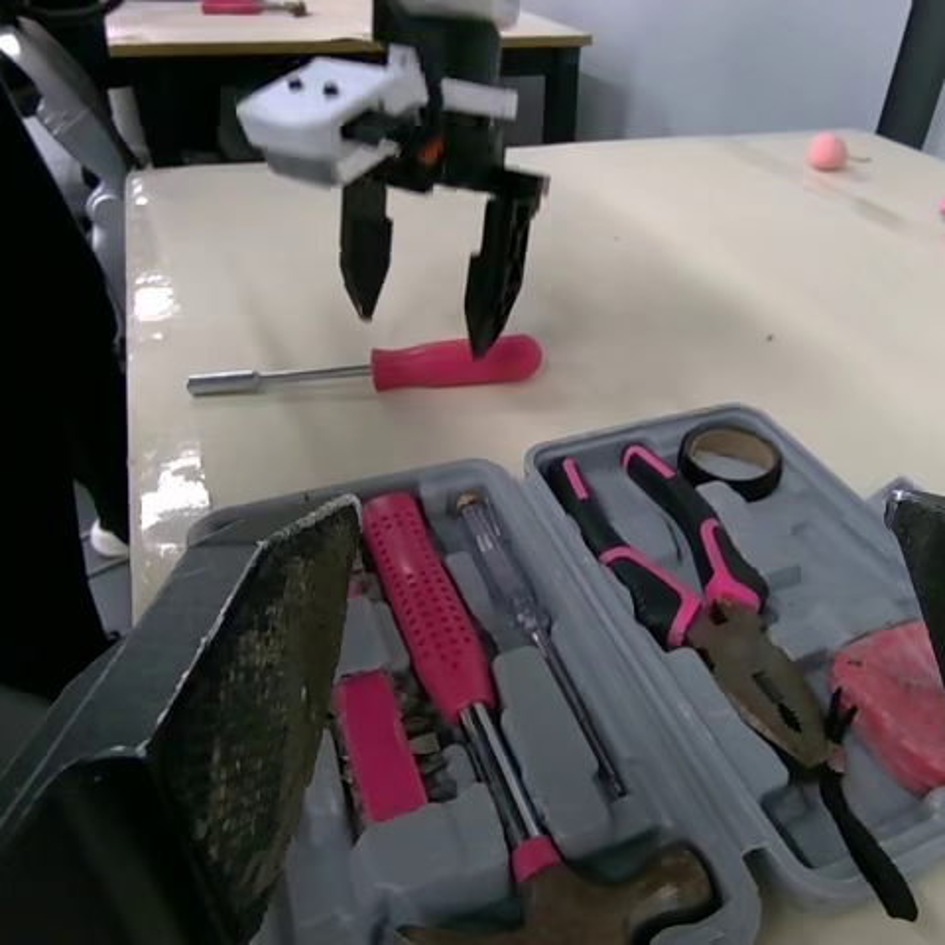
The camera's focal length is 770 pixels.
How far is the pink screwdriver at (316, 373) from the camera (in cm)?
38.3
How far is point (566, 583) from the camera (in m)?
0.264
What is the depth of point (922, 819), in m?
0.207
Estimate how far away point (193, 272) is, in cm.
48.5
